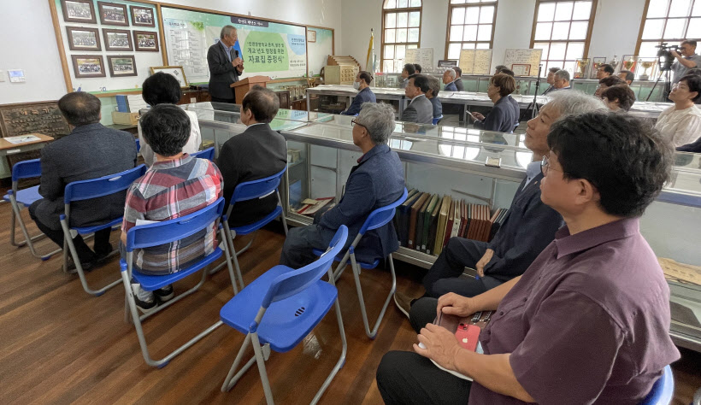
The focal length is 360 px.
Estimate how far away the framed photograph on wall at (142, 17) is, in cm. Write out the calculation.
Endpoints: (130, 15), (154, 15)
Actual span ~ 32.8 cm
Span in pixels = 154 - 130 = 24 px
Depth = focal length * actual span / span in pixels = 360 * 32.8 / 24 = 492.0 cm
